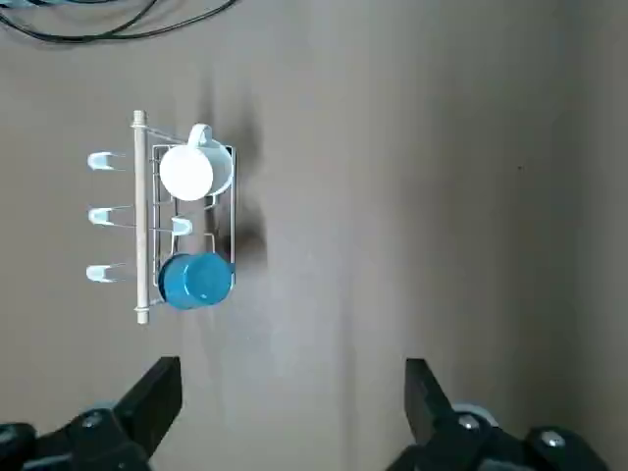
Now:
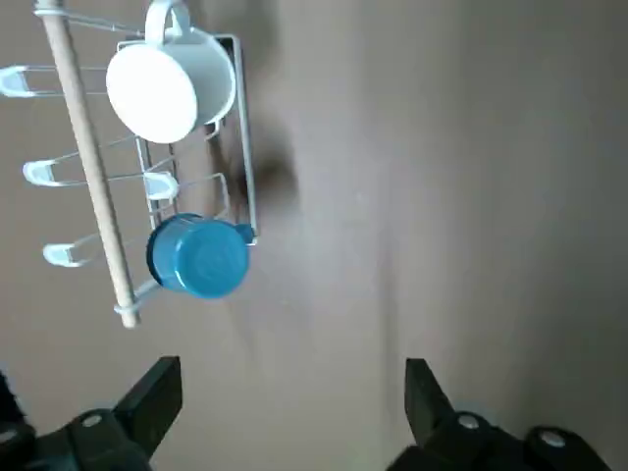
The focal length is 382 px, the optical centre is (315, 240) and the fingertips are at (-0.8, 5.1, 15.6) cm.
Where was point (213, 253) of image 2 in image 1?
[208, 277]
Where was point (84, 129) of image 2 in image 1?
[143, 188]
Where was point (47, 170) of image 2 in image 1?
[105, 214]
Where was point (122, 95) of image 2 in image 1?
[167, 172]
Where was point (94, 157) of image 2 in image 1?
[145, 206]
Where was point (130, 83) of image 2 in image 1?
[175, 166]
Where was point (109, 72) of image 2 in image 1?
[162, 160]
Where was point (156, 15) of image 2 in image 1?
[196, 131]
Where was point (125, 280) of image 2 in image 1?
[146, 288]
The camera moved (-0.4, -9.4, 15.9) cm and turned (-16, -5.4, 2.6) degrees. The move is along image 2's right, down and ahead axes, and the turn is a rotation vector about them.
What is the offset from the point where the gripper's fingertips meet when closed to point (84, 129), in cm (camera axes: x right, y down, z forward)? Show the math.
In image 1: (143, 188)
Lens distortion: small
With the camera's turn undone = (143, 188) rotated by (16, 5.4, -2.6) degrees = (169, 84)
Disparity in x = 169 - 84 = 85 px
Pixels from centre = 169 - 315 = -146 px
Depth = (focal length * move right - pixels from centre * move ahead) / disparity = (382 * (-0.4) - (-146) * 15.9) / 85 = (-152.8 - (-2321.4)) / 85 = 2168.6 / 85 = 25.5 cm
Right of the camera ~ -15.6 cm
Down from the camera ~ -7.6 cm
From the fingertips = (right, down, depth) - fingertips = (-15.6, -7.6, 25.5) - (-0.8, 5.1, 15.6) = (-14.8, -12.7, 9.9) cm
Would the fingertips close on that exact spot? no
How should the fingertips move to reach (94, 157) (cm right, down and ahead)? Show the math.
In image 1: (145, 206)
Lens distortion: small
With the camera's turn undone = (145, 206) rotated by (16, 5.4, -2.6) degrees = (174, 104)
Disparity in x = 174 - 94 = 80 px
Pixels from centre = 174 - 315 = -141 px
Depth = (focal length * move right - pixels from centre * move ahead) / disparity = (382 * (-0.4) - (-141) * 15.9) / 80 = (-152.8 - (-2241.9)) / 80 = 2089.1 / 80 = 26.1 cm
Right of the camera ~ -15.3 cm
Down from the camera ~ -5.8 cm
From the fingertips = (right, down, depth) - fingertips = (-15.3, -5.8, 26.1) - (-0.8, 5.1, 15.6) = (-14.5, -10.9, 10.5) cm
Would the fingertips close on that exact spot? no
